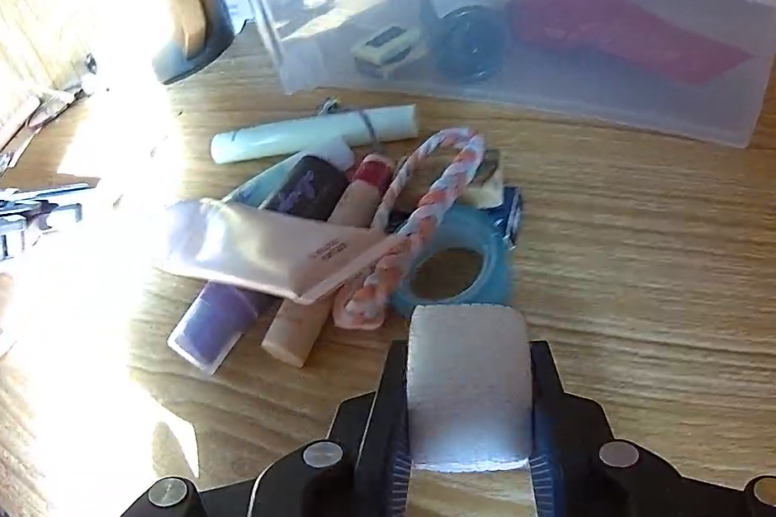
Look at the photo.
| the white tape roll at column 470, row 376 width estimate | 0.024 metres |
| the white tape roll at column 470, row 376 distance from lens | 0.096 metres |
